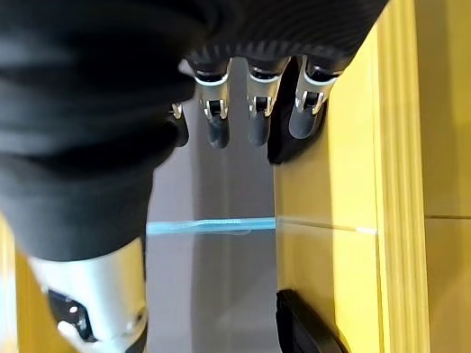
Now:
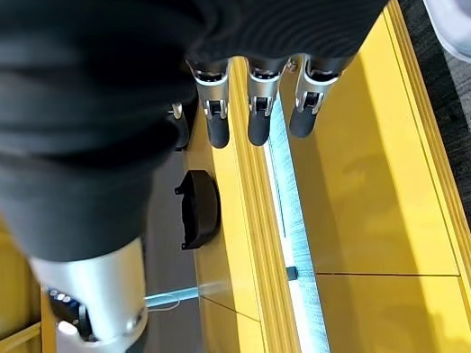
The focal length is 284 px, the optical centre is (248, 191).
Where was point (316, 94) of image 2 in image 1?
on the gripper
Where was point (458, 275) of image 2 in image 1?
out of view
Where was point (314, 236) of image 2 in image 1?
hidden
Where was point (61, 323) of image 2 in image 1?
on the gripper
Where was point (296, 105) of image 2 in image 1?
on the gripper
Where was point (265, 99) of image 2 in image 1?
on the gripper
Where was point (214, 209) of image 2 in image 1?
hidden
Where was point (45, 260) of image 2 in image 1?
on the gripper
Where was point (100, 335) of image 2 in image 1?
on the gripper
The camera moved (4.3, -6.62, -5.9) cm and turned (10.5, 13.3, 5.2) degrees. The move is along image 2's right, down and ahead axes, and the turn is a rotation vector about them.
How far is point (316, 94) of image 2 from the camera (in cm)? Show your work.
Match in image 1: it moves with the camera, so can't triangulate
Estimated depth ~ 13.0 cm
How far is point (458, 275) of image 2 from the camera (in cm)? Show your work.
Match in image 1: out of view, so can't triangulate
Estimated depth ~ 44.1 cm
